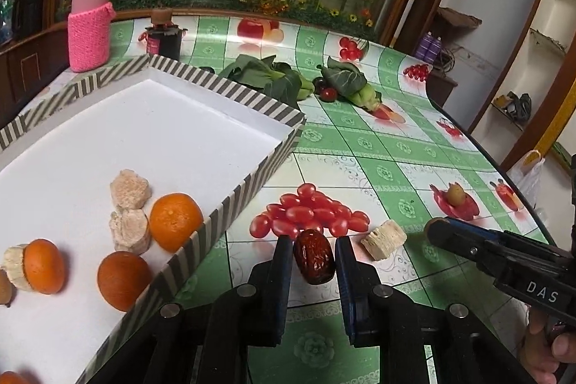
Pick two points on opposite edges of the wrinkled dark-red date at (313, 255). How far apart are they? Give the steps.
Actual size ≈ 2.9 cm
Endpoints: (305, 229), (322, 283)
Size in the image = √((322 − 305)² + (283 − 229)²) = 57 px
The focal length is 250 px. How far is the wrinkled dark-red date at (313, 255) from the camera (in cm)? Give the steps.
Depth = focal length × actual size / size in the image = 250 × 2.9 / 57 = 12.7 cm
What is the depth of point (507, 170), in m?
1.050
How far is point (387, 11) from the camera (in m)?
1.152
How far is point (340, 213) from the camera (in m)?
0.199
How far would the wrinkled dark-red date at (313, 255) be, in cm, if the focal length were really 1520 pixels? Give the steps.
Depth = focal length × actual size / size in the image = 1520 × 2.9 / 57 = 77.3 cm
